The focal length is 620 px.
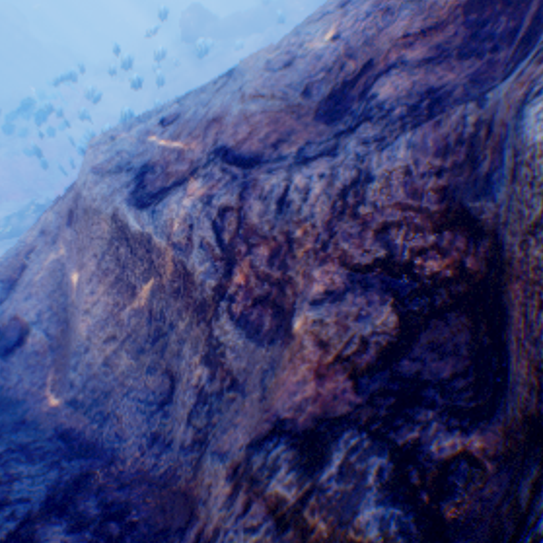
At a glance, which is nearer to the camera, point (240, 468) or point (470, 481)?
point (470, 481)

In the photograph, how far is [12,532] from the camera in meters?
3.44

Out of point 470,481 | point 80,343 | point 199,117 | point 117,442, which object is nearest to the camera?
point 470,481

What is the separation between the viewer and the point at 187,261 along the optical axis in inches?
161

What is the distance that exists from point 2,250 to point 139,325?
52.5 feet

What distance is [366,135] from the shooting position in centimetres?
368

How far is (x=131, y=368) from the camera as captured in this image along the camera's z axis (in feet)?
14.3

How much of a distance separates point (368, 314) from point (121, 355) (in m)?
2.00

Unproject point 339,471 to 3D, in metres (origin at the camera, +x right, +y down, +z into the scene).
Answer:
(0.27, 0.87, 2.86)

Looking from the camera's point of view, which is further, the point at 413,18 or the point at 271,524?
the point at 413,18

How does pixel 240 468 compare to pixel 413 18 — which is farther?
pixel 413 18

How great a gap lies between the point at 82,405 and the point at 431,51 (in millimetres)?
3270

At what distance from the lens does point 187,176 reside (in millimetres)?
4381

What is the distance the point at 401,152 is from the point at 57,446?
9.71 feet

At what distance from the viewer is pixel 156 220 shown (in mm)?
4274

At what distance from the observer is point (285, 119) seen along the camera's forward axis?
437 centimetres

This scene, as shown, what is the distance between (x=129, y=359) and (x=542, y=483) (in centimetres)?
291

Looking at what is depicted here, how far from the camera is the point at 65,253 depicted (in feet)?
17.2

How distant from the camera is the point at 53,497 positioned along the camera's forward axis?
372cm

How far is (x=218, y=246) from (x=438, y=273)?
1352 millimetres

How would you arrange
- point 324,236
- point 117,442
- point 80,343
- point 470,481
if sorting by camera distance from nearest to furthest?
point 470,481, point 324,236, point 117,442, point 80,343

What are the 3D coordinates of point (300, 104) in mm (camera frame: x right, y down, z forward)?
(165, -1166, 4427)

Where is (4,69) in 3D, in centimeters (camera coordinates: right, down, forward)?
(-1918, -1458, 4158)
